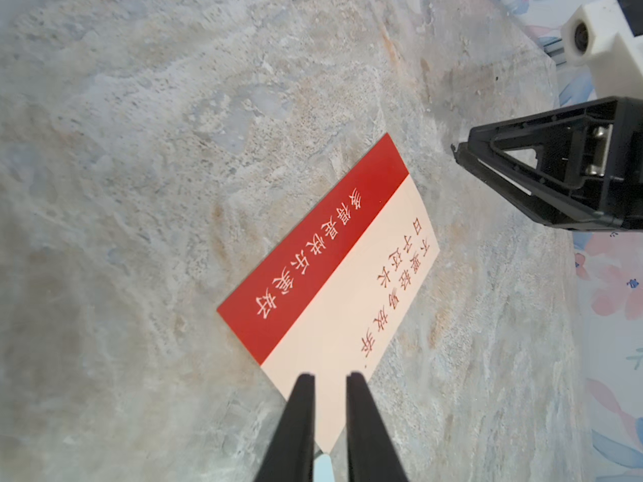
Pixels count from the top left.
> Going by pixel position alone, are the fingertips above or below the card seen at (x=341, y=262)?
below
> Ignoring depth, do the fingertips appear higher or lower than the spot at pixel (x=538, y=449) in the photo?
higher
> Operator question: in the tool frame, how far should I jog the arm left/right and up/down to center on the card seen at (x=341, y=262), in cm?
right: 0.5 / down: 2.7
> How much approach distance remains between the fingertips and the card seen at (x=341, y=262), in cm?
8.7
